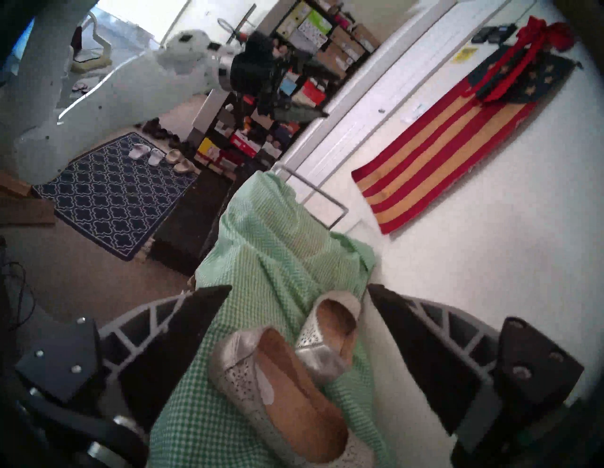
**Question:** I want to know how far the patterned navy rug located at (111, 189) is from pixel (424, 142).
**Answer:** Approx. 175 centimetres

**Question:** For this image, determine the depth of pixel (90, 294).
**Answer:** Approx. 92 centimetres

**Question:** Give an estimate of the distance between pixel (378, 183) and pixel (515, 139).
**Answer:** Approx. 40 centimetres

